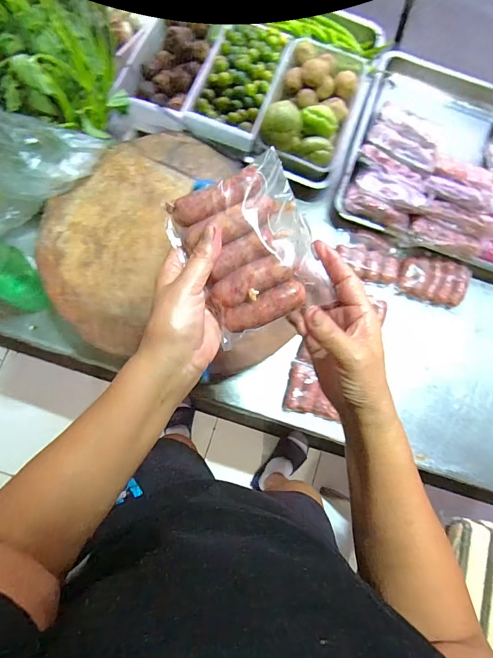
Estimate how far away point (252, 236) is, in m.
0.301
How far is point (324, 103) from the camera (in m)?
0.644
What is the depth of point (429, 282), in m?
0.698
